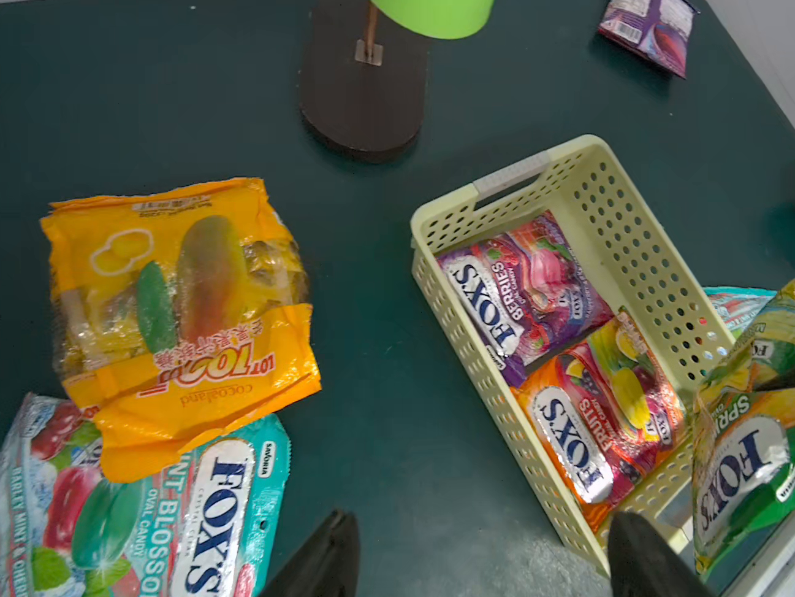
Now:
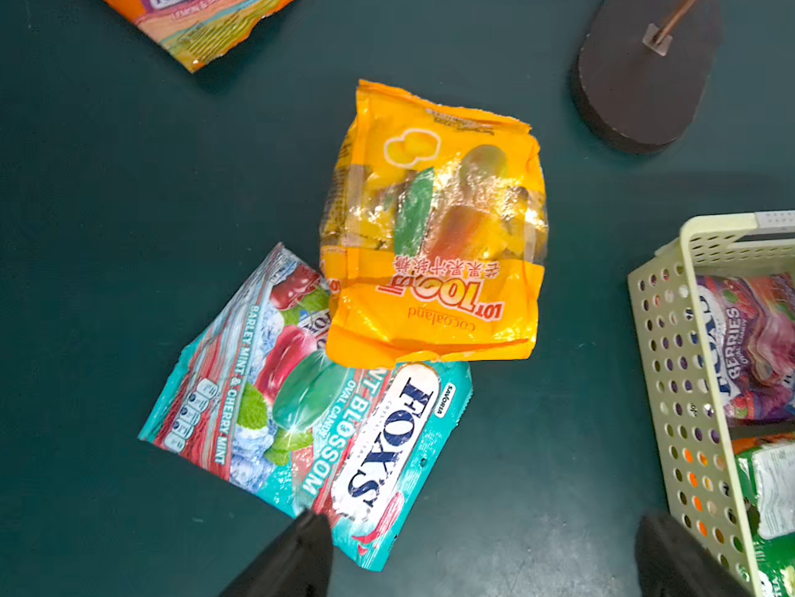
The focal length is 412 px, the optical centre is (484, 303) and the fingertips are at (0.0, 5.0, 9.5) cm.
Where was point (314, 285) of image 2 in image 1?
[82, 418]
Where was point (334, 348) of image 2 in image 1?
[111, 471]
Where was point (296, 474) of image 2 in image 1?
out of view
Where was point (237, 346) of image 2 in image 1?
[9, 517]
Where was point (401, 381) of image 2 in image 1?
[207, 465]
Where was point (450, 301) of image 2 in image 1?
[219, 374]
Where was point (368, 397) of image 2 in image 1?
[175, 497]
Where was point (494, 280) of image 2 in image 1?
[262, 334]
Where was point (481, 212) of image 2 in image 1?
[227, 280]
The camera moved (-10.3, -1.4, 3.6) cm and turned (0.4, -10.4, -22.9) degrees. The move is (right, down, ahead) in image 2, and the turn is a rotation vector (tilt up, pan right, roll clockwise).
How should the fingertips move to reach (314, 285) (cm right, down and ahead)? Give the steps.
Same point in image 1: (82, 418)
Lens distortion: small
Without the rotation = (82, 418) rotated by (-0.4, 10.4, 22.9) degrees = (195, 276)
Shift in x = 195 - 314 = -119 px
Pixels from centre = 195 - 484 = -289 px
Depth = (focal length * move right - pixels from centre * move ahead) / shift = (412 * (-10.3) - (-289) * 3.6) / (-119) = (-4243.6 - (-1040.4)) / (-119) = -3203.2 / (-119) = 26.9 cm
Right of the camera = (x - centre x) * depth / focal length = (314 - 484) * 26.9 / 412 = -11.1 cm
Down from the camera = (y - centre y) * depth / focal length = (285 - 303) * 26.9 / 412 = -1.2 cm
Offset = (right, down, depth) - fingertips = (-11.1, -1.2, 26.9) - (0.0, 5.0, 9.5) = (-11.1, -6.2, 17.4) cm
Between the fingers? no
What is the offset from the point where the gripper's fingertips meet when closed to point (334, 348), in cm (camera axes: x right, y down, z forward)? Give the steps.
Same point in image 1: (111, 471)
Lens distortion: small
Without the rotation = (111, 471) rotated by (-0.4, 10.4, 22.9) degrees = (198, 327)
Shift in x = 198 - 334 = -136 px
Pixels from centre = 198 - 484 = -286 px
Depth = (focal length * move right - pixels from centre * move ahead) / shift = (412 * (-10.3) - (-286) * 3.6) / (-136) = (-4243.6 - (-1029.6)) / (-136) = -3214 / (-136) = 23.6 cm
Right of the camera ~ -8.6 cm
Down from the camera ~ 2.4 cm
Offset = (right, down, depth) - fingertips = (-8.6, 2.4, 23.6) - (0.0, 5.0, 9.5) = (-8.6, -2.6, 14.1) cm
Between the fingers? no
